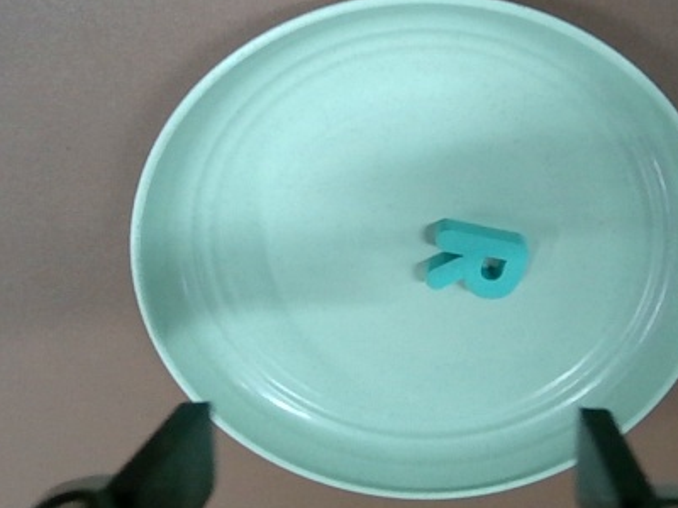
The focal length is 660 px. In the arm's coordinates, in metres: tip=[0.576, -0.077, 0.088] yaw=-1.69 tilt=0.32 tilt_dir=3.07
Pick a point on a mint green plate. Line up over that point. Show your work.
Mint green plate: at (389, 114)
Where the gripper would land: (405, 267)
Offset right in the picture: about -0.003 m
Offset up in the picture: about 0.060 m
Picture right, in the arm's axes = (cos(yaw), sin(yaw)) = (cos(-1.69), sin(-1.69)) = (-0.119, -0.993)
Picture up, in the arm's axes = (-sin(yaw), cos(yaw)) = (0.993, -0.119)
Move = offset right * picture right + offset up * picture up = -0.003 * (-0.119, -0.993) + 0.060 * (0.993, -0.119) = (0.060, -0.004) m
New position = tip + move = (0.576, -0.077) + (0.060, -0.004) = (0.636, -0.081) m
Length of the move = sqrt(0.060^2 + (-0.004)^2) = 0.060 m
Already lined up (within 0.02 m)? 0.060 >= 0.02, so no
